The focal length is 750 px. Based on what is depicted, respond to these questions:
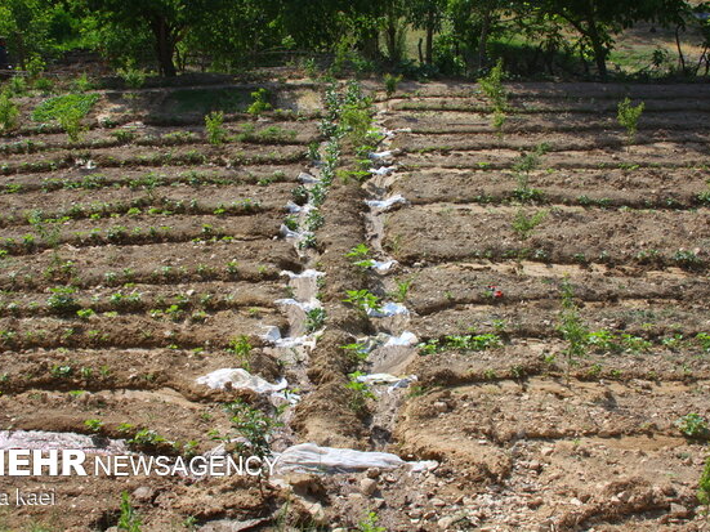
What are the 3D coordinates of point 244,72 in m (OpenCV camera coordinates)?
(-2.48, -4.32, 16.73)

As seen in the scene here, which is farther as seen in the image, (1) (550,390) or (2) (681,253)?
(2) (681,253)

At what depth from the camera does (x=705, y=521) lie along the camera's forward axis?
16.5ft

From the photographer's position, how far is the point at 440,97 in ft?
49.4

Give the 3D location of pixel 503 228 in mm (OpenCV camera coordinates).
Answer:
(1866, -471, 9474)

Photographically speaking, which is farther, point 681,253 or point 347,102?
point 347,102

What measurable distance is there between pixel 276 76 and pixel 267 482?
12.4 metres

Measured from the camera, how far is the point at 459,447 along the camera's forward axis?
19.0ft

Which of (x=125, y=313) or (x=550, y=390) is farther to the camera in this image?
(x=125, y=313)

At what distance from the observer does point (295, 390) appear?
6665mm

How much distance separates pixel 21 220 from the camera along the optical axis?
9936mm

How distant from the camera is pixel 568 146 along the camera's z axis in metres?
12.5

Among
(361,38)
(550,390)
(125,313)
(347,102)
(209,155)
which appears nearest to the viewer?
(550,390)

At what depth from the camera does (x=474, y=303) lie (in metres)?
7.86

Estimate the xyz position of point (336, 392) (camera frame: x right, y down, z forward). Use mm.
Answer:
(-156, 1091, 6475)

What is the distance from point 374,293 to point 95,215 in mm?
4110

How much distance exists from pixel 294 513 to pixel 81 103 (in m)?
11.5

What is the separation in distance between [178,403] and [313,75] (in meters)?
11.3

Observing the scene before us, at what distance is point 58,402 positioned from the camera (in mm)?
6312

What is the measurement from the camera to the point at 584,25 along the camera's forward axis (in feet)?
63.5

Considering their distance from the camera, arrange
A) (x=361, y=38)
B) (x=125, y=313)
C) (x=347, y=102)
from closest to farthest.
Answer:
(x=125, y=313) → (x=347, y=102) → (x=361, y=38)

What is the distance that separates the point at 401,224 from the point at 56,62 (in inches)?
592

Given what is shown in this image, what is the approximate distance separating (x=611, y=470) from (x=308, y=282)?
13.4 feet
